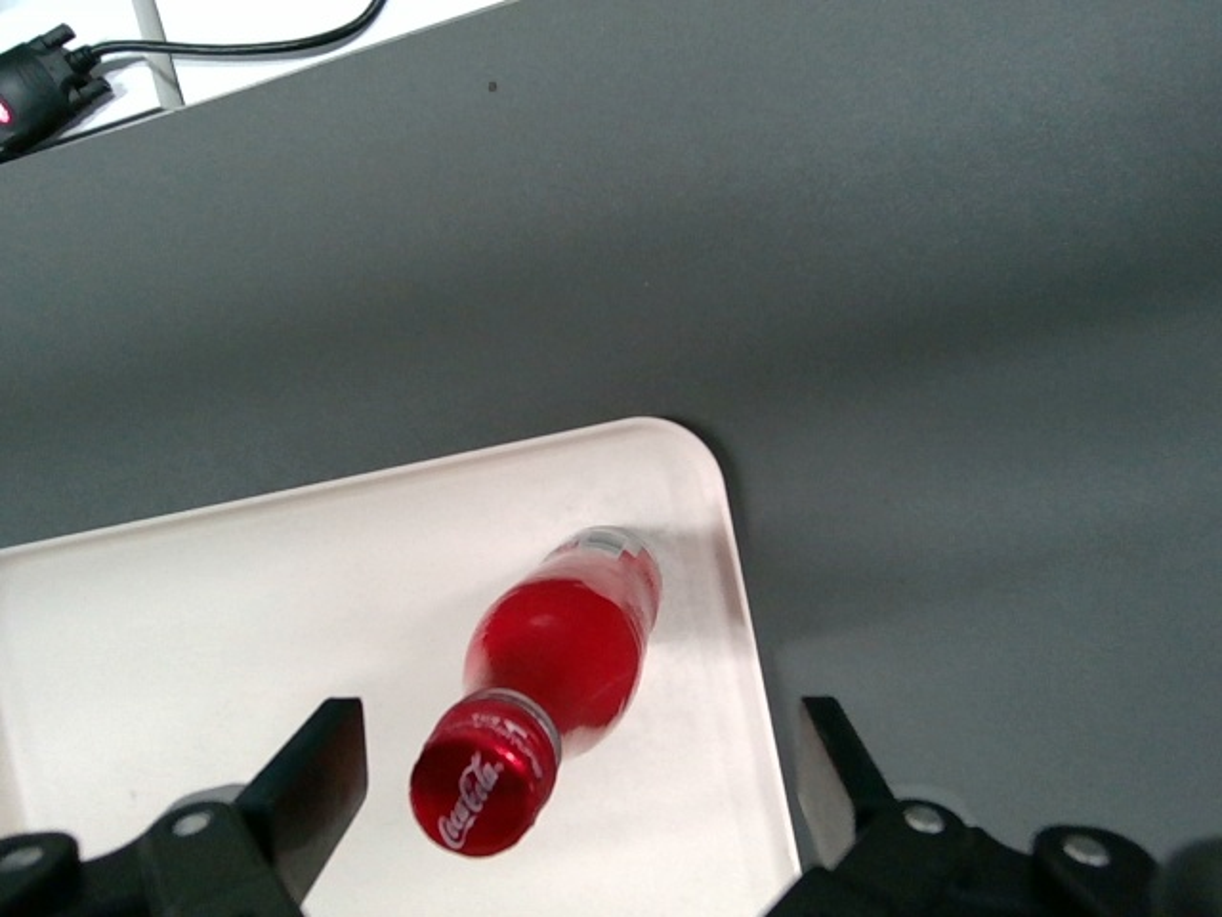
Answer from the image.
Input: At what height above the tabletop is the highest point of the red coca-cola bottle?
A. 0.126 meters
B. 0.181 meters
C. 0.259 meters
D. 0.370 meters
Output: B
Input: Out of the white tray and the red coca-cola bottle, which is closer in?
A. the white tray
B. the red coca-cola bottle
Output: B
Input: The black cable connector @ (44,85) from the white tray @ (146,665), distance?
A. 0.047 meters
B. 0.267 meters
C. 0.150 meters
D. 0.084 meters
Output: B
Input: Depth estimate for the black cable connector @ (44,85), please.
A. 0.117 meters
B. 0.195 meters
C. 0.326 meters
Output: C
